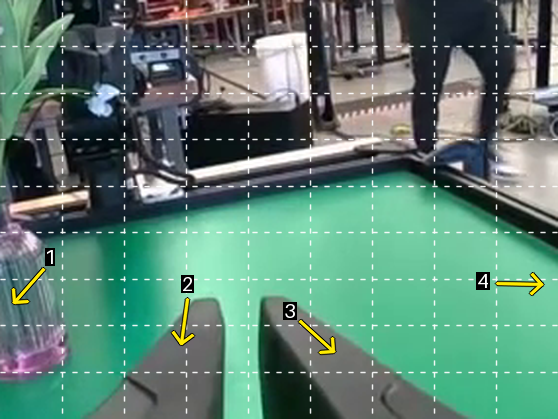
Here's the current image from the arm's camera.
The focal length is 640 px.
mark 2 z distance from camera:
8 centimetres
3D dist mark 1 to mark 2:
39 centimetres
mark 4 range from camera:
51 centimetres
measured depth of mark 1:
43 centimetres
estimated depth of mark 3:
9 centimetres
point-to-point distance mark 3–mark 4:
47 centimetres
